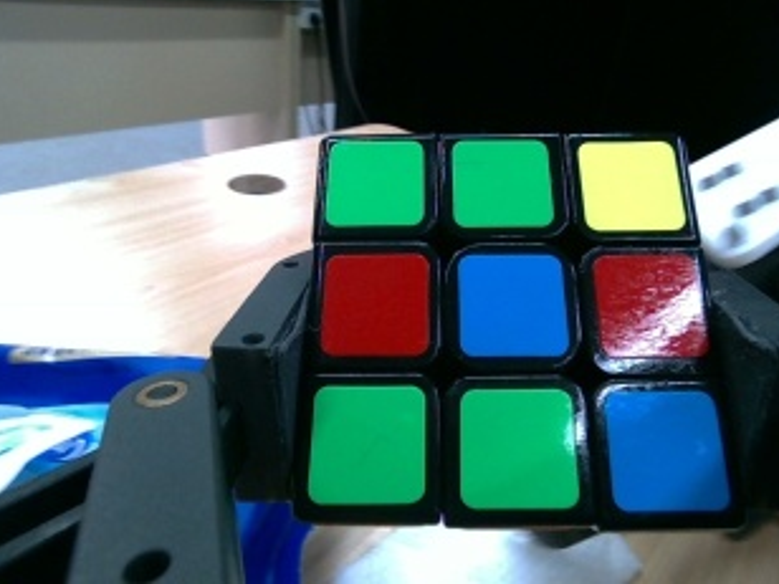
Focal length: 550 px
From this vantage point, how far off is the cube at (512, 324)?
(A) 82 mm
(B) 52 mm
A

